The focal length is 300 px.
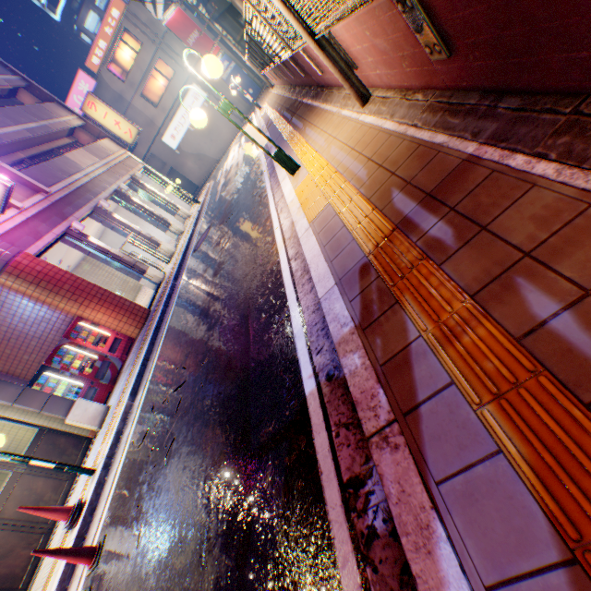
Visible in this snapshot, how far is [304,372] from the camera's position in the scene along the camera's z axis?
2811mm

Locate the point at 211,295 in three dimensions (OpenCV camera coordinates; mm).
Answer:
(-1927, 11, 6812)

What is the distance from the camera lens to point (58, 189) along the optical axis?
43.5ft

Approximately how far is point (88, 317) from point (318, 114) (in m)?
10.3

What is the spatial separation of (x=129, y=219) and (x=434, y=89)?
2559 centimetres

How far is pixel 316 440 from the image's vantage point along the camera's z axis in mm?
2283

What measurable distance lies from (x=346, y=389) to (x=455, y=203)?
157cm

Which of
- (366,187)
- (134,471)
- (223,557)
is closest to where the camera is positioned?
(223,557)

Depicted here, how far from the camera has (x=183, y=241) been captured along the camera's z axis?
16500mm

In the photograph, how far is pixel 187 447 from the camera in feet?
12.9

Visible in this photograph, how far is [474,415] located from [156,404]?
611 centimetres

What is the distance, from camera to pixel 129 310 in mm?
11508

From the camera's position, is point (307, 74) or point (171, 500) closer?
point (171, 500)

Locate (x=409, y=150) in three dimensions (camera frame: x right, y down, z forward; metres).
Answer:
(1.12, -1.41, 2.89)

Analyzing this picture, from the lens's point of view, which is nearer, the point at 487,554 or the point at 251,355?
the point at 487,554

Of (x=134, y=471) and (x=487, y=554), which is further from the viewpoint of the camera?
(x=134, y=471)

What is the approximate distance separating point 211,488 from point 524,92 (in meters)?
4.28

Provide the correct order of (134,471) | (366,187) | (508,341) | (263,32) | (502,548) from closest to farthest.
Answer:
(502,548) < (508,341) < (366,187) < (134,471) < (263,32)

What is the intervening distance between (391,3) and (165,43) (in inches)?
1262

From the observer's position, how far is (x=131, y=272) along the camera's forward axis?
13.9 m

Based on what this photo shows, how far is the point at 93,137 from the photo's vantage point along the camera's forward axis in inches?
800

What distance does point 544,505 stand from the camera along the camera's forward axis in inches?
41.1

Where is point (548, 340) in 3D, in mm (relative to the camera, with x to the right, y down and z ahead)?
(1092, 193, 1273)
